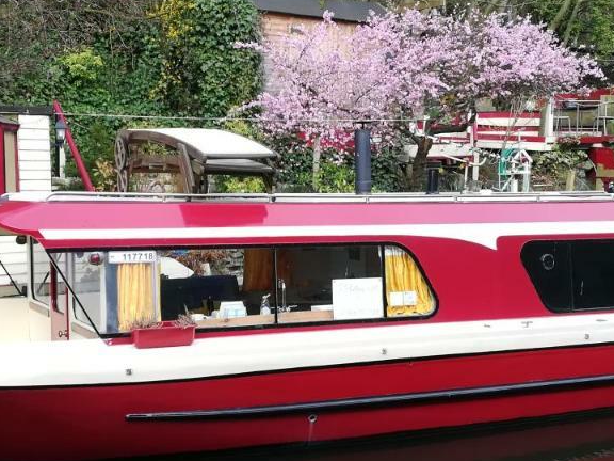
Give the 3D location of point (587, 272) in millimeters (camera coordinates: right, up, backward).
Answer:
(2595, -388, -8448)

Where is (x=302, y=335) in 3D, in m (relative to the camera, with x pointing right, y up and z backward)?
(-0.04, -0.82, -7.06)

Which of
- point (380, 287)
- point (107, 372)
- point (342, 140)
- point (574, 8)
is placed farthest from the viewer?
point (574, 8)

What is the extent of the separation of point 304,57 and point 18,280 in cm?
847

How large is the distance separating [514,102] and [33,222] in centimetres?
1453

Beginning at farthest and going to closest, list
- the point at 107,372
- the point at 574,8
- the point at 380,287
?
the point at 574,8
the point at 380,287
the point at 107,372

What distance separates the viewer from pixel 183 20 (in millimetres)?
17092

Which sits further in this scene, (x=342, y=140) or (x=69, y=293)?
(x=342, y=140)

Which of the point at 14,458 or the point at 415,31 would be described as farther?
the point at 415,31

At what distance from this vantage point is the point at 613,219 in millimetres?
8608

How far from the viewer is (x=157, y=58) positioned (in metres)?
17.5

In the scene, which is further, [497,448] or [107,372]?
[497,448]

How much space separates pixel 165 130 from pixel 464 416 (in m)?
4.13

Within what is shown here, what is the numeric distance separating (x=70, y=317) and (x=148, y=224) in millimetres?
955

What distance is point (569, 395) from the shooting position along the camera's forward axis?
325 inches

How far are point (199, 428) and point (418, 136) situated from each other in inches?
396

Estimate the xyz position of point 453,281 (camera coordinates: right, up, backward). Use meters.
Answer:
(1.25, -0.43, -7.77)

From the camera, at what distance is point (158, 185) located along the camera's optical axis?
1065cm

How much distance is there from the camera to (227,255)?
724 cm

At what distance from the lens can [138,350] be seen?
21.4ft

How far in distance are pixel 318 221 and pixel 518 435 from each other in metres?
2.72

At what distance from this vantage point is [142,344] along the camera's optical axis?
6.55 meters

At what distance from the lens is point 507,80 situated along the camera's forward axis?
17.4m
